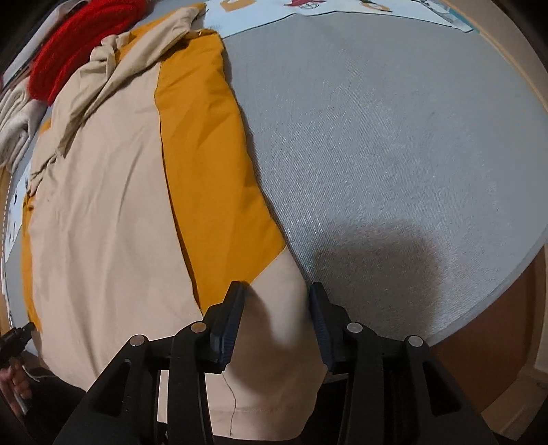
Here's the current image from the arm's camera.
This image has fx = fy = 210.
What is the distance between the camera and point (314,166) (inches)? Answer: around 5.8 in
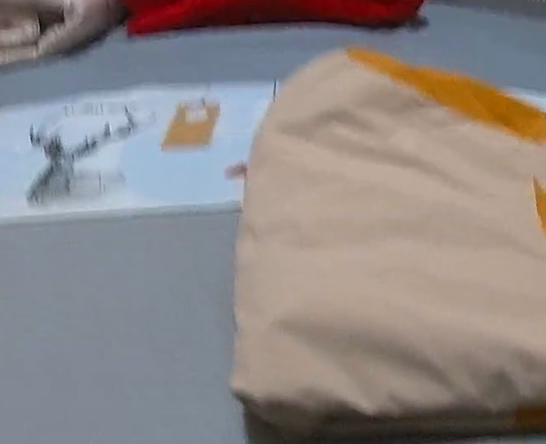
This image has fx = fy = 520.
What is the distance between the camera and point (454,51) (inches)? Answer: around 33.4 in
